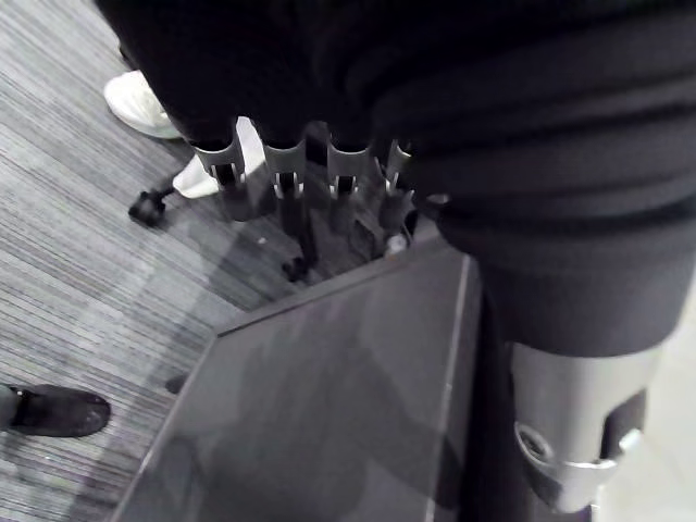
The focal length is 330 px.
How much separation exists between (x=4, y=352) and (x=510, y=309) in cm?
66.9

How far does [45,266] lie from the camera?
1.677ft

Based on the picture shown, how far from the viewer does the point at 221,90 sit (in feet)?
0.244

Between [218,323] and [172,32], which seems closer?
[172,32]

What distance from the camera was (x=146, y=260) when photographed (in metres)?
0.603

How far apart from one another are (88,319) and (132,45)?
622mm

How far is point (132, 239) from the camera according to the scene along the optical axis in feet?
1.956

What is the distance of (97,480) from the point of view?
0.496 metres

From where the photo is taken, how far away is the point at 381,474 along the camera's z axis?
13.4 centimetres

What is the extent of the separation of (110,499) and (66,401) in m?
0.165

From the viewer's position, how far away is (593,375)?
6.2 cm

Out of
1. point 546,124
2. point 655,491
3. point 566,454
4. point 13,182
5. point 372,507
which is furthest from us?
point 13,182

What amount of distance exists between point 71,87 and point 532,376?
0.847m

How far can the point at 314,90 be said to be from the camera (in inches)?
3.00

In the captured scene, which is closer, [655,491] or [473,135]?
[473,135]

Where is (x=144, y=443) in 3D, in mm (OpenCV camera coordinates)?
(-351, 283, 542)

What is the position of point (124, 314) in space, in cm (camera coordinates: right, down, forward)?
(-39.9, 7.4, 56.4)

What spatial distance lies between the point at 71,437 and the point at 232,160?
1.952 ft

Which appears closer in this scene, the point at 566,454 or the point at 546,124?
the point at 546,124

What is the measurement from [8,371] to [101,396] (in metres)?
0.123

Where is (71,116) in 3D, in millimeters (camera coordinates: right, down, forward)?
(-511, -277, 584)

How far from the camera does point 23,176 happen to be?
1.705 feet

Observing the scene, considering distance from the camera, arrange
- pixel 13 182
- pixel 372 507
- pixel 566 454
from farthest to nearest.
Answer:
pixel 13 182 > pixel 372 507 > pixel 566 454
